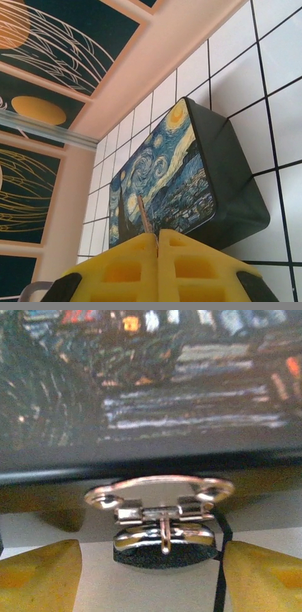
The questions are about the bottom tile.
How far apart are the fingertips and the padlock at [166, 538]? 0.8 inches
